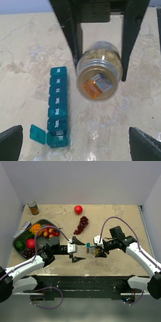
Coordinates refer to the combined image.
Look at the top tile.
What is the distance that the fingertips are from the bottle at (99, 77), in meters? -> 0.057 m
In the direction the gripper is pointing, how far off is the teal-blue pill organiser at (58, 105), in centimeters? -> 17.3 cm
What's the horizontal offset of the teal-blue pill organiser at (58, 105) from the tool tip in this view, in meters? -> 0.048 m to the left
